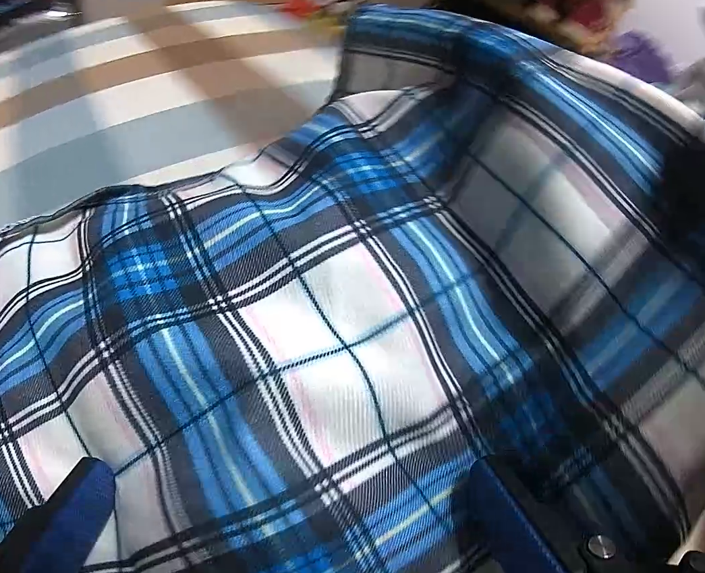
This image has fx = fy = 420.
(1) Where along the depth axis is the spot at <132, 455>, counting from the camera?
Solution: 95 millimeters
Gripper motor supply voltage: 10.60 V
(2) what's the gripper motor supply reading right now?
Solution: 10.60 V
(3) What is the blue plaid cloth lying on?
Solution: It's lying on a surface covered in cream, brown and grey-blue checked fabric.
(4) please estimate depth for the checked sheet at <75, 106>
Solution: 224 millimeters
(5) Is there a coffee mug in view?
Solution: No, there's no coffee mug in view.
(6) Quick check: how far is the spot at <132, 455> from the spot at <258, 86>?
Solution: 250 millimeters
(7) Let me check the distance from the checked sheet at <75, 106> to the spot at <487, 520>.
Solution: 322 millimeters
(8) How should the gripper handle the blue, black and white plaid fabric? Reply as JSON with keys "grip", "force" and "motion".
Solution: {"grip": "pinch a raised fold or edge", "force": "light", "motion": "lift slowly so it doesn't snag or drag"}
